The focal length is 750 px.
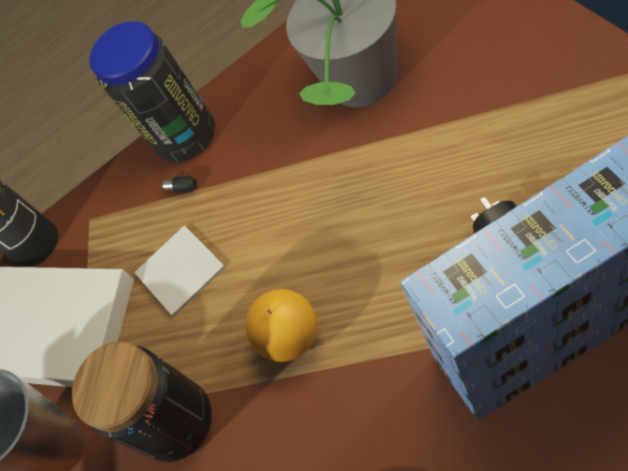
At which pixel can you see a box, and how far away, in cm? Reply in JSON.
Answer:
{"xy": [563, 267], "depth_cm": 48.7}

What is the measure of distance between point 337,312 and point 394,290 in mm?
56

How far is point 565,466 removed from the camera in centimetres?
58.7

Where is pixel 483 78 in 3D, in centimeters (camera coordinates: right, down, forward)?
(17.2, -16.0, 77.3)

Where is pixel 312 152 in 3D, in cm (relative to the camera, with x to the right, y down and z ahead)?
(-0.2, -8.7, 79.0)

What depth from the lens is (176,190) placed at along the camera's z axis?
80.4cm

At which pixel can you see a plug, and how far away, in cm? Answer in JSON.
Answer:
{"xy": [180, 184], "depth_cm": 79.9}

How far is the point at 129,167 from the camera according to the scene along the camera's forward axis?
0.85 metres

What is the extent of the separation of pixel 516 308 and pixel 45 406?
414 millimetres

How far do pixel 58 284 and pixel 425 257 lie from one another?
14.87 inches

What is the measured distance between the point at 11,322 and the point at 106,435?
24.0 cm

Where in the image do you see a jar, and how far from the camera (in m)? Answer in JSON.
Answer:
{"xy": [152, 91], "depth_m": 0.729}

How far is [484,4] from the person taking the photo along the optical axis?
81.7 cm

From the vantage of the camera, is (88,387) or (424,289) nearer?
(424,289)

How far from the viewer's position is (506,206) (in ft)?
2.15

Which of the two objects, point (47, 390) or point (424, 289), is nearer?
point (424, 289)

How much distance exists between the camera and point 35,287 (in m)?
0.78

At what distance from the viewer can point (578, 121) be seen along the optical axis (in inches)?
28.36

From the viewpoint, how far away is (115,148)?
205.8 cm
